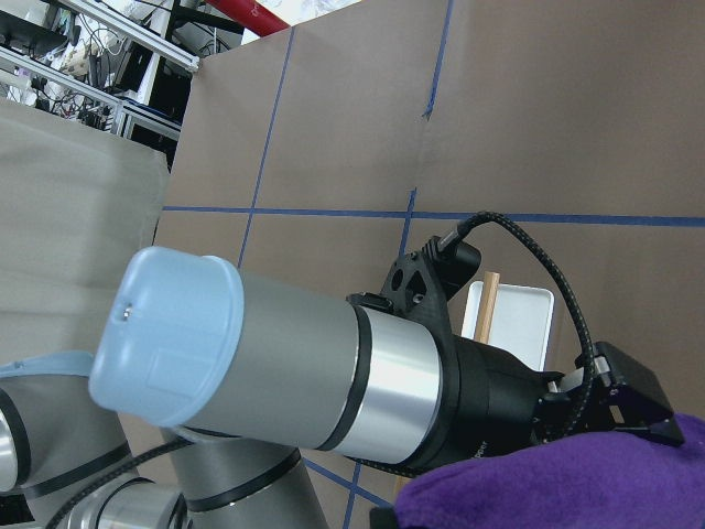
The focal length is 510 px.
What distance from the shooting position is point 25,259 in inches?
63.13

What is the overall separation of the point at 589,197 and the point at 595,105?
11.4 cm

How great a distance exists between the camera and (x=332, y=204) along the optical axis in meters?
0.882

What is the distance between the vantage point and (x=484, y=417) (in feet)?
0.878

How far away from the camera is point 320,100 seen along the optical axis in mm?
963

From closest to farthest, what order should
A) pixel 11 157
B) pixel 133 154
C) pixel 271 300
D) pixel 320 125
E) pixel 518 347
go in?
1. pixel 271 300
2. pixel 518 347
3. pixel 320 125
4. pixel 11 157
5. pixel 133 154

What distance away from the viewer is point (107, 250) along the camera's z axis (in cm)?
177.8

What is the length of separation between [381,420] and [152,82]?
6.491 feet

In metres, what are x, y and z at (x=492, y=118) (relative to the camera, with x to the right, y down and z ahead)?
(0.190, -0.197, 0.695)

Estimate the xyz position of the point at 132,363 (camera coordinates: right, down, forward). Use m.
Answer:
(-0.094, 0.042, 0.215)

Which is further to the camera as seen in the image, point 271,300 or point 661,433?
point 661,433

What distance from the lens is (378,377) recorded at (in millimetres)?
249

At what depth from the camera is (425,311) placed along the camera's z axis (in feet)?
0.965

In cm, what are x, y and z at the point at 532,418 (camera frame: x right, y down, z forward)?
(9.7, 8.5, 27.8)

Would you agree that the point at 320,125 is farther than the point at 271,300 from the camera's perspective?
Yes

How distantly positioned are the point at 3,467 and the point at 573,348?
53.1cm

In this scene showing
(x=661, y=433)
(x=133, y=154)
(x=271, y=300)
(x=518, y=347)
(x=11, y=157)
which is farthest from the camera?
(x=133, y=154)

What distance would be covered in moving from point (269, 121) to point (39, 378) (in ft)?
2.582

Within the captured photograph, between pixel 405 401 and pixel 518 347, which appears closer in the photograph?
pixel 405 401

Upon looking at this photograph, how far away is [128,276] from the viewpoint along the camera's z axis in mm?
225

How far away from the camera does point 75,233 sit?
1700 millimetres

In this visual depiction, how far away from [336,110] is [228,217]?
0.344 m

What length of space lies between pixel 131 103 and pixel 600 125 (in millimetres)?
1731
